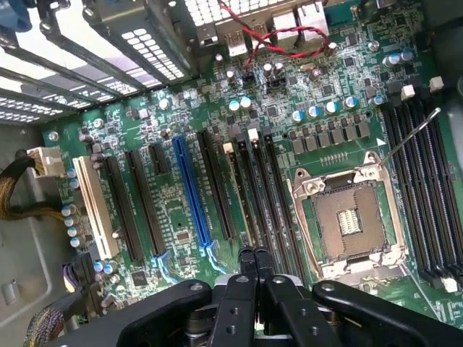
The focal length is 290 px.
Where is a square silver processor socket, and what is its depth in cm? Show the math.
Position in the image: (351, 220)
Opposite edges: (338, 172), (361, 275)
Size in the image = sqrt((361 - 338)^2 + (275 - 172)^2) = 106 px
Physical size ≈ 8.4 cm
Distance from the camera = focal length * physical size / size in the image = 290 * 8.4 / 106 = 23.0 cm
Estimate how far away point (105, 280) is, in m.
0.248
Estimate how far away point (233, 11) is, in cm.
17.9
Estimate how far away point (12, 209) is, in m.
0.194
